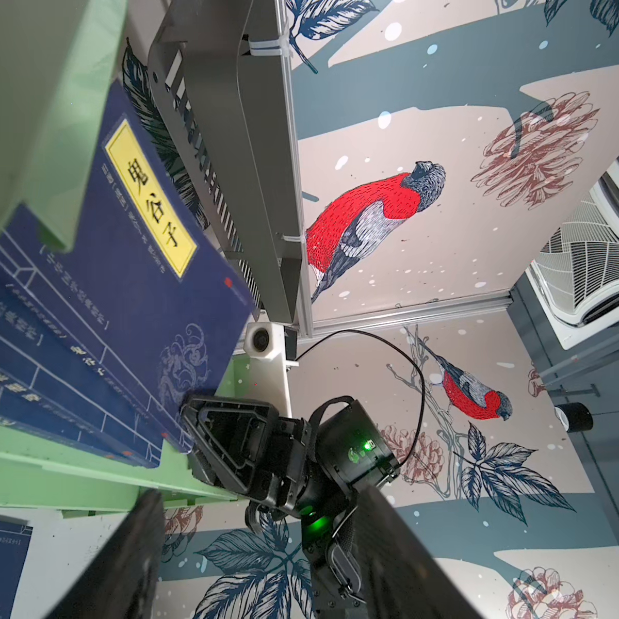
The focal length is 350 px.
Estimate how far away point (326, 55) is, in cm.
37.9
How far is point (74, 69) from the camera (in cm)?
7.0
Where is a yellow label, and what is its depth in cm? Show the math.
Pixel: (163, 222)
Endpoints: (114, 132), (187, 265)
Apparent size = sqrt((187 - 114)^2 + (265 - 132)^2) = 152 px
Physical size ≈ 8.1 cm
Depth = focal length * physical size / apparent size = 350 * 8.1 / 152 = 18.7 cm
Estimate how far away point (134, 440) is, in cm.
19.7
